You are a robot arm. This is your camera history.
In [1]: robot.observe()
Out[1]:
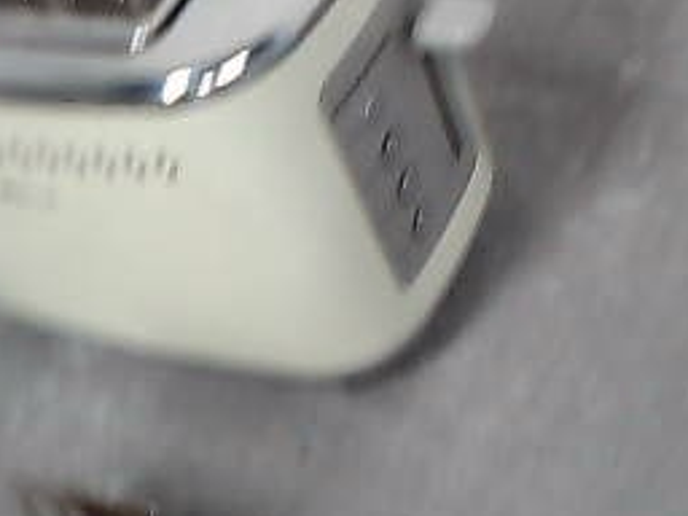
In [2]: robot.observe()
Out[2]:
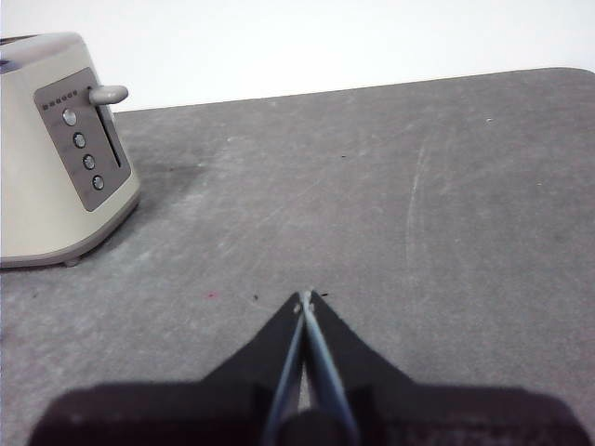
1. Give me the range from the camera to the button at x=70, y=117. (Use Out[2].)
The camera is 354 mm from the button at x=70, y=117.
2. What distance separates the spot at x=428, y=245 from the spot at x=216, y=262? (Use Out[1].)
Roughly 89 mm in a straight line.
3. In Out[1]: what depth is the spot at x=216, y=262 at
Its depth is about 455 mm.
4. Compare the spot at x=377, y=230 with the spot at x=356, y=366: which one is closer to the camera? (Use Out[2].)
The spot at x=356, y=366, it seems.
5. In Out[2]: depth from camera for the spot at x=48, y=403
Close to 262 mm.
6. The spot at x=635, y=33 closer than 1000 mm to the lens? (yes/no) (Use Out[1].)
Yes.
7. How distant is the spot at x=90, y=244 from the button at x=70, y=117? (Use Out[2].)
Roughly 113 mm.
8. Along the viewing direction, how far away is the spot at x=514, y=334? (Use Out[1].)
Around 508 mm.
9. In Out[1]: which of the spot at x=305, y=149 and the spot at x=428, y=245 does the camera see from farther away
The spot at x=428, y=245 is the more distant one.
